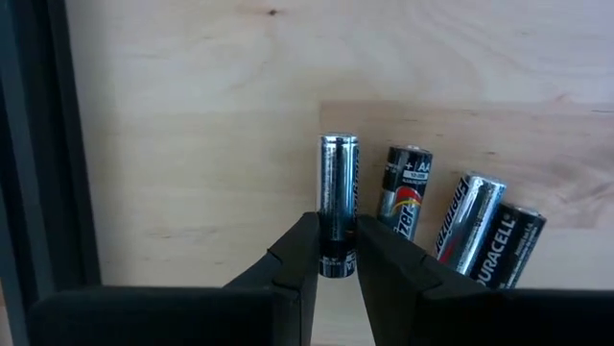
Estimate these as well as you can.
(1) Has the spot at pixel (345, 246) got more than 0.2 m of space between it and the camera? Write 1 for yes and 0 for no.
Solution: 0
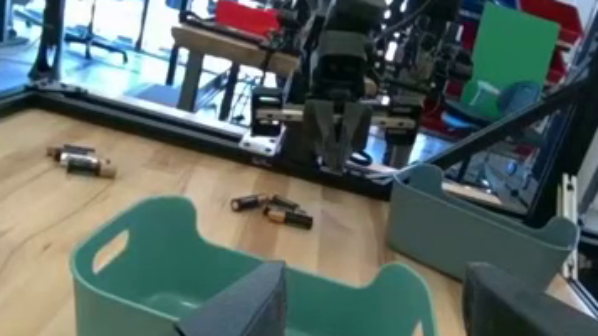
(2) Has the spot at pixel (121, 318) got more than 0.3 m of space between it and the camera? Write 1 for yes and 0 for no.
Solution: 0
